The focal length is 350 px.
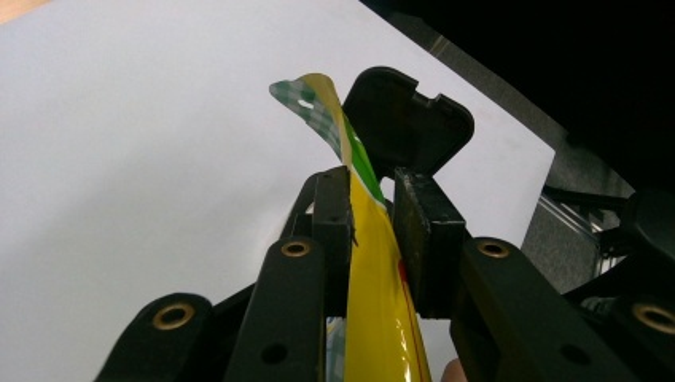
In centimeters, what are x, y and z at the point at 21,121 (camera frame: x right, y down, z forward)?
(-24.5, -5.3, 26.6)

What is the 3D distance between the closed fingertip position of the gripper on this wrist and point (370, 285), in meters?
0.03

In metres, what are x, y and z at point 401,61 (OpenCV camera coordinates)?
(0.080, -0.157, 0.418)

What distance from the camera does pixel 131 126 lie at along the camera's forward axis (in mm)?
290

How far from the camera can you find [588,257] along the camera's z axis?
126.3 centimetres

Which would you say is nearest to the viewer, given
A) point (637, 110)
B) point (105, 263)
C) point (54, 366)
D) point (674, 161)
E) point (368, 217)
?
point (368, 217)

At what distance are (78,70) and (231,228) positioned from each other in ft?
0.63

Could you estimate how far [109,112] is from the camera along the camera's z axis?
0.951 feet

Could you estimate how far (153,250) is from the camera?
259mm

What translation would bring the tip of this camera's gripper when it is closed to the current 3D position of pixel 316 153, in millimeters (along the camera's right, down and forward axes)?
(-30, -42, 222)

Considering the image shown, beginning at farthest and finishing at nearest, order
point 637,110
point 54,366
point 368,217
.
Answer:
point 637,110 → point 54,366 → point 368,217

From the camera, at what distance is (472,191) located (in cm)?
37.1

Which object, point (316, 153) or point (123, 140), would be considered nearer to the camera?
point (123, 140)

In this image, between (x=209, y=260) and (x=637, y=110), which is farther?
(x=637, y=110)

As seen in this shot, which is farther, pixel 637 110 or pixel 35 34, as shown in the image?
pixel 637 110

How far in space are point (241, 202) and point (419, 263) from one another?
234 millimetres

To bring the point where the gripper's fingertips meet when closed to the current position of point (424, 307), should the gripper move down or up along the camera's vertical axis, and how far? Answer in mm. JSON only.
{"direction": "down", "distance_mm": 22}

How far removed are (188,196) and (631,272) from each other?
1.472 ft

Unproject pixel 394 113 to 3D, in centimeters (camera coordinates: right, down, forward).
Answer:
(3.3, -4.4, 19.7)

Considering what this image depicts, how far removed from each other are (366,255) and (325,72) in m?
0.32

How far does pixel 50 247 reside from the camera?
0.785 ft

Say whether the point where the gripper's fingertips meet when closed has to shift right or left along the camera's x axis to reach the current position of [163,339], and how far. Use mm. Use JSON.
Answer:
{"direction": "left", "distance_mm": 38}

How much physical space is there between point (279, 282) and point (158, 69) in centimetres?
32.6

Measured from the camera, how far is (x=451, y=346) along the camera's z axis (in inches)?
11.66

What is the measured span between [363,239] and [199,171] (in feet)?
0.77

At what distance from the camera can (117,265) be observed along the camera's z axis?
247 mm

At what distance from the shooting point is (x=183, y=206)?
0.28 m
